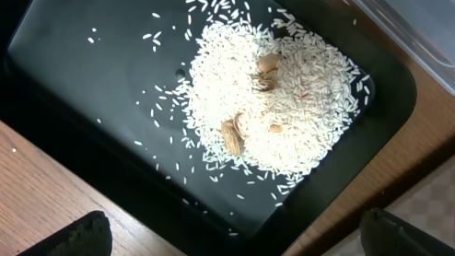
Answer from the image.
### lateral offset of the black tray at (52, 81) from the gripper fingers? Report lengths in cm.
14.5 cm to the left to line up with the black tray at (52, 81).

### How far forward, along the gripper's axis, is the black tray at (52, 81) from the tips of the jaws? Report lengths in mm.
Approx. 157 mm.

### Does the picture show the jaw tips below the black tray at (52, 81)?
Yes.

